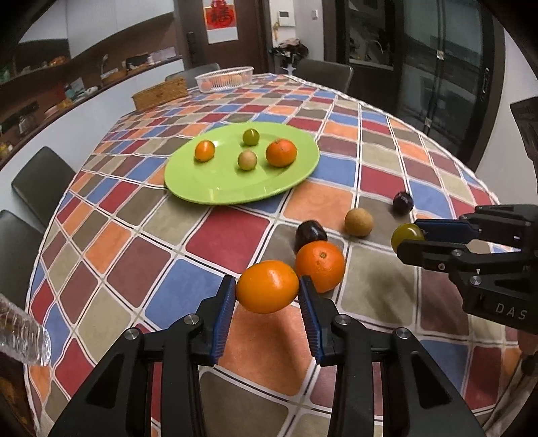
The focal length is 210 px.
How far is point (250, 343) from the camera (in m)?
0.14
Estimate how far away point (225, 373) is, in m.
0.12
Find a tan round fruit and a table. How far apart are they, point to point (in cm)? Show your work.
Tan round fruit: pixel (358, 222), depth ≈ 17.5 cm
Table: pixel (437, 188), depth ≈ 23.1 cm
Difference in the image plane ≈ 18.5 cm
Depth difference = 23.1 - 17.5 = 5.6 cm
Distance = √(difference in the image plane² + depth difference²) = √(18.5² + 5.6²) = 19.3 cm
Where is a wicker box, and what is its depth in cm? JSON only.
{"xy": [160, 93], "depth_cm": 67.4}
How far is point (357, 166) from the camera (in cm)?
26.5
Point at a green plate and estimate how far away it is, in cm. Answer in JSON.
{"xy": [215, 188], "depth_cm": 23.9}
